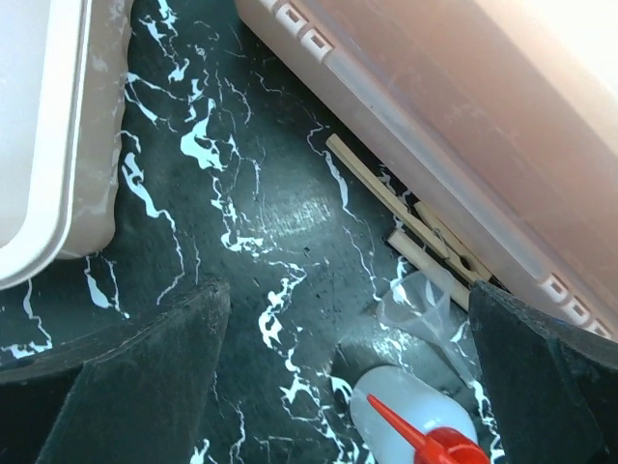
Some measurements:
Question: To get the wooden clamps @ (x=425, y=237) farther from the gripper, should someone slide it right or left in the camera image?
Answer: right

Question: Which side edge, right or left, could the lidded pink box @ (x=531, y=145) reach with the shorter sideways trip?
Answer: right

